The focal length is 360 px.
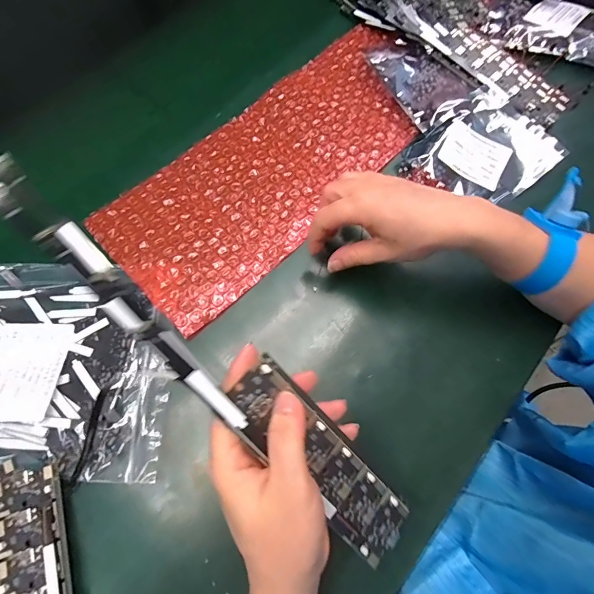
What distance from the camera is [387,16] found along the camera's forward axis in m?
0.378

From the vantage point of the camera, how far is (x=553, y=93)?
35.6cm

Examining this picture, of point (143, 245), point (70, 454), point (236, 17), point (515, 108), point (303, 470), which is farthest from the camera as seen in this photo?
point (236, 17)

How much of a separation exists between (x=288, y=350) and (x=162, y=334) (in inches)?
5.26

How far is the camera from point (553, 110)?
13.49 inches

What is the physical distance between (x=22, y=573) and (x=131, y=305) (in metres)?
0.174

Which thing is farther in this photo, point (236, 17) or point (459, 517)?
point (236, 17)

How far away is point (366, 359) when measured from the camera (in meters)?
0.272

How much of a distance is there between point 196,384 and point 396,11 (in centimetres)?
42.6

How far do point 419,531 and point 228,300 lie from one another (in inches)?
8.09

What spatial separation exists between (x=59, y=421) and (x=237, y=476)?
0.494 feet

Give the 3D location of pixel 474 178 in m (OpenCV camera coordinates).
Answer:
(0.159, -0.106, 0.321)

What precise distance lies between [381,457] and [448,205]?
0.568ft

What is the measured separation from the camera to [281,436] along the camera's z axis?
16.8 cm

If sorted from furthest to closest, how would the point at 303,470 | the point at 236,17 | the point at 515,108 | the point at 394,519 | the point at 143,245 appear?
the point at 236,17 → the point at 515,108 → the point at 143,245 → the point at 394,519 → the point at 303,470

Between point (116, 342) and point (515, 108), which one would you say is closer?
point (116, 342)

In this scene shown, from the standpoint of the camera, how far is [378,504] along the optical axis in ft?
0.674

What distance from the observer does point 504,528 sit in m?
0.245

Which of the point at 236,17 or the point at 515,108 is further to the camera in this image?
the point at 236,17

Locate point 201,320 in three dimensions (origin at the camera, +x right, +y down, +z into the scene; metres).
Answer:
(-0.072, 0.017, 0.271)

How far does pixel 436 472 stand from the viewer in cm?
23.9

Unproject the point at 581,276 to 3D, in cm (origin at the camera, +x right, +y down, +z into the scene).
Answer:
(18.4, -1.3, 23.3)

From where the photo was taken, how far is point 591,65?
1.230 feet
